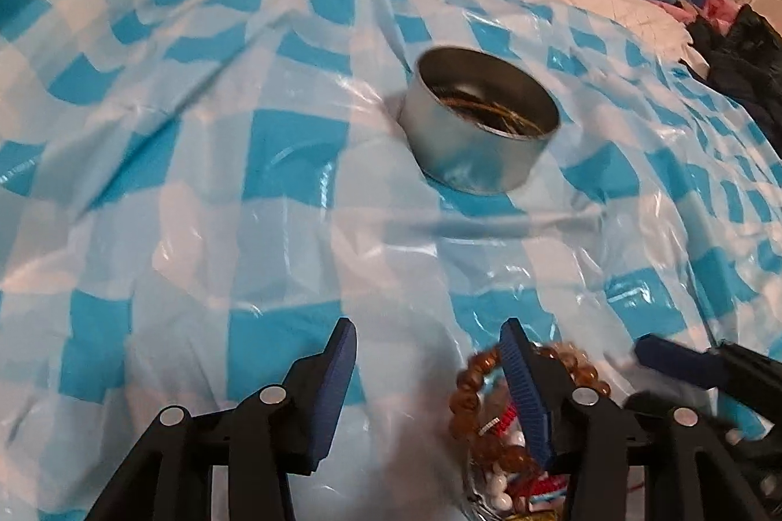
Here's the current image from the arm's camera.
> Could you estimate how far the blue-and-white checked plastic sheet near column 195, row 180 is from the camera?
Close to 0.158 m.
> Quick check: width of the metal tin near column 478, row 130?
My estimate is 0.087 m.
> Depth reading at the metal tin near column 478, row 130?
It's about 0.179 m away.
